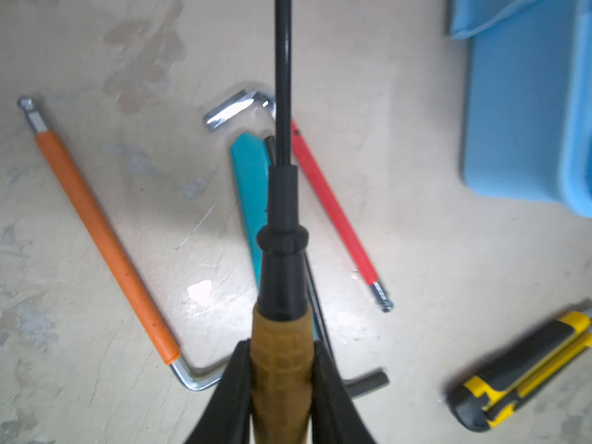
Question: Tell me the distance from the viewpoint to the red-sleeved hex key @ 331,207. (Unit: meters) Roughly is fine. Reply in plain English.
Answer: About 0.18 meters.

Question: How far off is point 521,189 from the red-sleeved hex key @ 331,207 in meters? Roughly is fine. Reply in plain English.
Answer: Around 0.11 meters.

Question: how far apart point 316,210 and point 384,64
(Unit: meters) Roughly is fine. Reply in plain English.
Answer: They're about 0.11 meters apart.

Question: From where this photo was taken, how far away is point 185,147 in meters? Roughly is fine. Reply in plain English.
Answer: Roughly 0.16 meters.

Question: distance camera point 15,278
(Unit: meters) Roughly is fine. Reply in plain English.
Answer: 0.15 meters.

